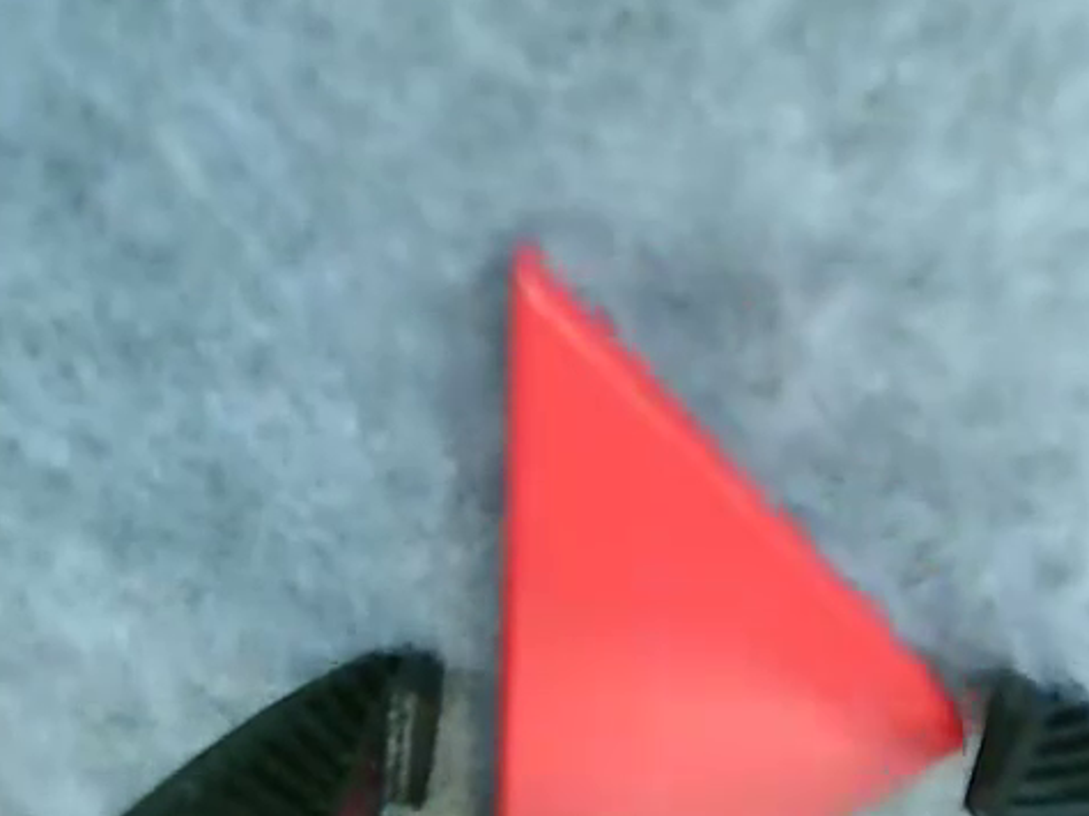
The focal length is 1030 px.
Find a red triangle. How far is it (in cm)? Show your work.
Position in the image: (711, 702)
Edge pixels: (503, 622), (887, 632)
Span in pixels = √((887 - 503)² + (632 - 622)²) = 384 px
True span ≈ 3.9 cm
Depth = focal length × true span / span in pixels = 1030 × 3.9 / 384 = 10.5 cm
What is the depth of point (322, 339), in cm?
9.7
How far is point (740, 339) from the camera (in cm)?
9.5
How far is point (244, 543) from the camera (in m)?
0.109
